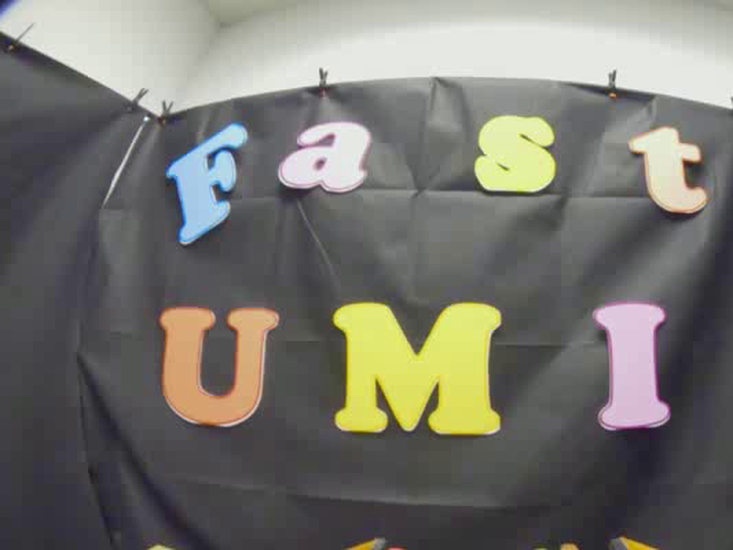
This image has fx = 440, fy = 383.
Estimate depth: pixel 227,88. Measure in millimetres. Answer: Roughly 1344 mm from the viewpoint.
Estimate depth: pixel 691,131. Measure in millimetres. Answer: Roughly 897 mm from the viewpoint.
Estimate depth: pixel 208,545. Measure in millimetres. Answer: Roughly 844 mm from the viewpoint.
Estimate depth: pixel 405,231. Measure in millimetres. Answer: Roughly 1004 mm from the viewpoint.
